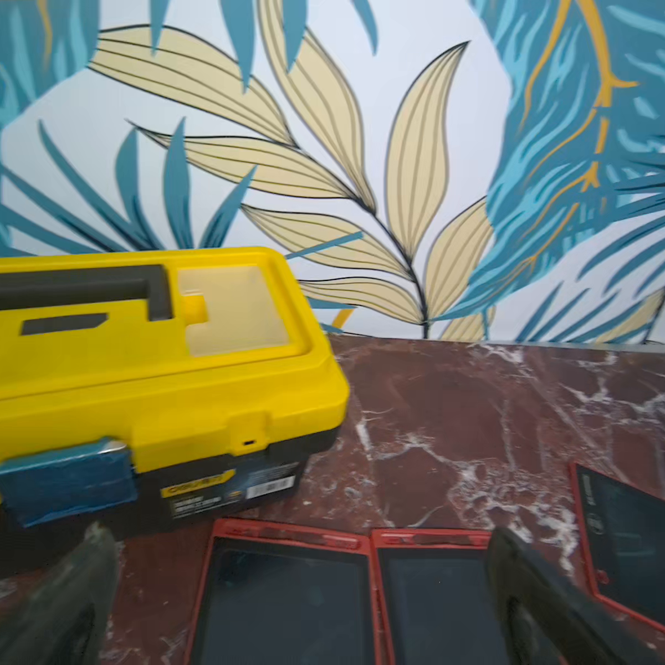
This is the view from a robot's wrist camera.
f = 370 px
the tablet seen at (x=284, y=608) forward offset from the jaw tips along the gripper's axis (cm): 10.8
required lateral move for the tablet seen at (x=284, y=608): left
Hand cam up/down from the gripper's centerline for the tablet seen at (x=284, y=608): down
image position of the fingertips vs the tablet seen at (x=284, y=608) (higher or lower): higher
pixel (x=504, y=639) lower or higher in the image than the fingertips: lower
